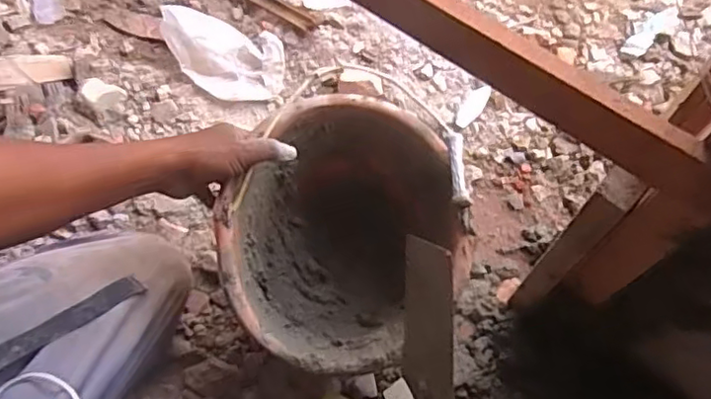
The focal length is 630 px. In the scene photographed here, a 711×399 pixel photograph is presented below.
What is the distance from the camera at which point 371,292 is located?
31.78 inches

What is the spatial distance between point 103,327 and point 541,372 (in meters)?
0.501

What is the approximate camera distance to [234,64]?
38.38 inches

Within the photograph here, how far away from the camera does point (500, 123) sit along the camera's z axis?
3.022 feet

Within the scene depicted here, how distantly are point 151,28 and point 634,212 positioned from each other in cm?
83.2

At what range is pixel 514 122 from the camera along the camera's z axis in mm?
919

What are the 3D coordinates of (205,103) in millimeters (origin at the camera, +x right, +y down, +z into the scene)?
(-230, -148, 968)

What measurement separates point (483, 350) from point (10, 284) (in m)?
0.534

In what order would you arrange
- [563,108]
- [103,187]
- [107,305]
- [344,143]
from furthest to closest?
[344,143] > [107,305] > [103,187] > [563,108]

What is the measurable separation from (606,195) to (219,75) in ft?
2.189

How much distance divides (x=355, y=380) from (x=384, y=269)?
14.1cm

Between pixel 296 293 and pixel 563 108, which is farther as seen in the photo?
pixel 296 293

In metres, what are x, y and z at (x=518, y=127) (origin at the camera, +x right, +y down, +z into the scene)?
(0.238, -0.104, 0.917)

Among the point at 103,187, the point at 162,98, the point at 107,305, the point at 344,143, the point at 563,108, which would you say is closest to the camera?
the point at 563,108

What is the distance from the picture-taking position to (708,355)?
2.021 ft

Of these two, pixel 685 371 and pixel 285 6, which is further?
pixel 285 6

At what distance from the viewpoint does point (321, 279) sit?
811 millimetres

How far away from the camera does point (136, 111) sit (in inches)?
37.55

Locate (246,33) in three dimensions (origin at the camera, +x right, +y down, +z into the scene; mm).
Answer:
(-176, -268, 1012)

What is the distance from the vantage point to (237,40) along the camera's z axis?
97.9cm

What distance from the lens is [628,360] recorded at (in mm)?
707

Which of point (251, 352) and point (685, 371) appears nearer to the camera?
point (685, 371)

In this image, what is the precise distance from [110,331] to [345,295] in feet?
0.996
